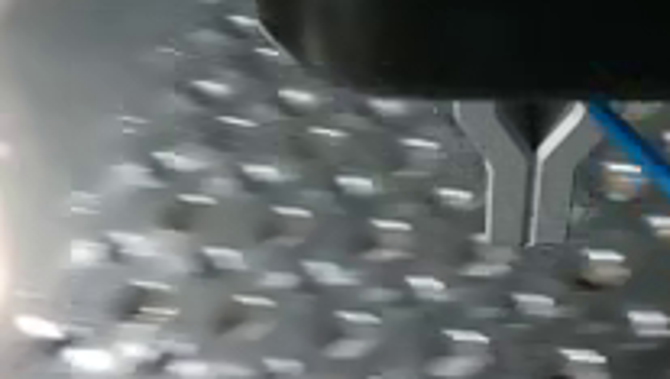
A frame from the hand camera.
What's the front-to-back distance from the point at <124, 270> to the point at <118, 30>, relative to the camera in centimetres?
Estimated 4.1cm.

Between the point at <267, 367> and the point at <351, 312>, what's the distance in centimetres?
Roughly 1.7cm in a straight line.

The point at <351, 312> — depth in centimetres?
About 17.8cm from the camera.

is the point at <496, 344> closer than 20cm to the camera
Yes

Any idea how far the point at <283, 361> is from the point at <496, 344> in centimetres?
Just about 3.7cm.

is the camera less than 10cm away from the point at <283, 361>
No

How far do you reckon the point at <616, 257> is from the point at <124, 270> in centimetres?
roughly 9.2cm

